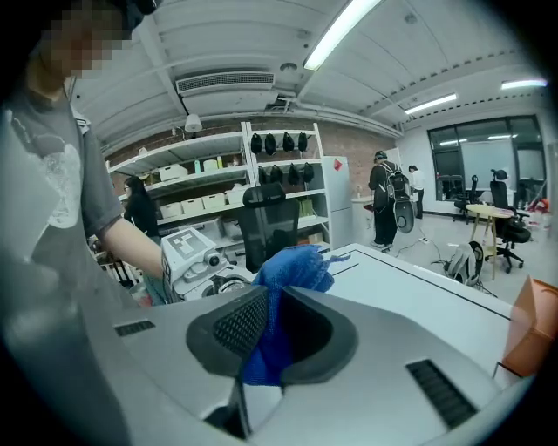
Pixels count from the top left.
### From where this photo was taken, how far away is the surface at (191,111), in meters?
1.470

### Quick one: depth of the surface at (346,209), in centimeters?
197.2

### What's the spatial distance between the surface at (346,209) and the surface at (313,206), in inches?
21.3

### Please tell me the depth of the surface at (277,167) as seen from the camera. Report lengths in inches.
59.5

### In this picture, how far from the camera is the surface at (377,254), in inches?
14.6

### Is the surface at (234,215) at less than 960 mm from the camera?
no

